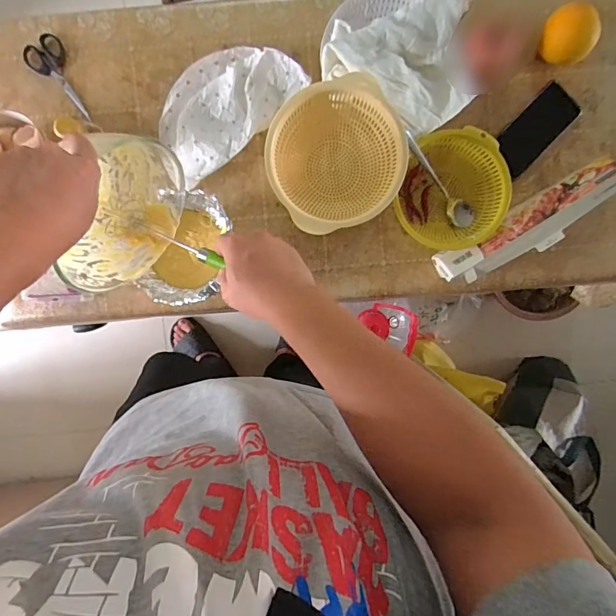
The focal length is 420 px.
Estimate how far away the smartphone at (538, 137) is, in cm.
71.2
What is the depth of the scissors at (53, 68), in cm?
70.0
